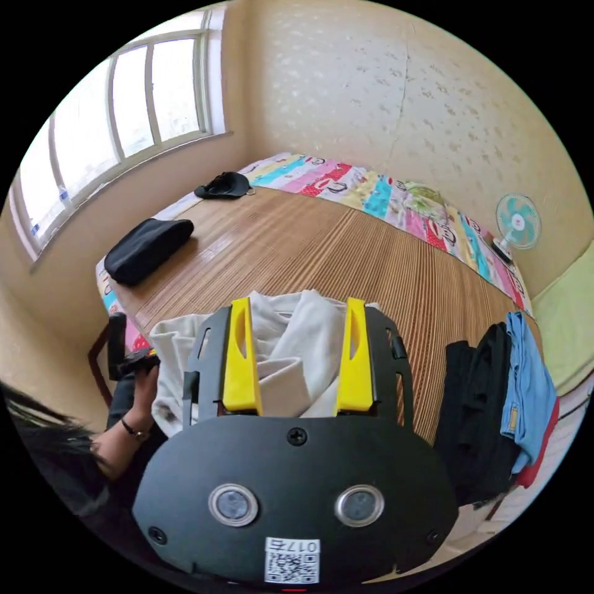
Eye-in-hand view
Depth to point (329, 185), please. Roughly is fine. 913 millimetres.
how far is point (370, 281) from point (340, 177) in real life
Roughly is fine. Estimated: 956 millimetres.
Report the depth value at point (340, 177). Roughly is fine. Close to 1007 millimetres.
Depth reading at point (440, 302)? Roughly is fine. Around 470 millimetres.
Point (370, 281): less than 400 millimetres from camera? No.
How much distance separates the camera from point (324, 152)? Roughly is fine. Roughly 1232 millimetres.
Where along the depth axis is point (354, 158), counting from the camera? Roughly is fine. I'd estimate 1152 millimetres.
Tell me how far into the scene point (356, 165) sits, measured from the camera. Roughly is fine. Roughly 1202 millimetres from the viewpoint.
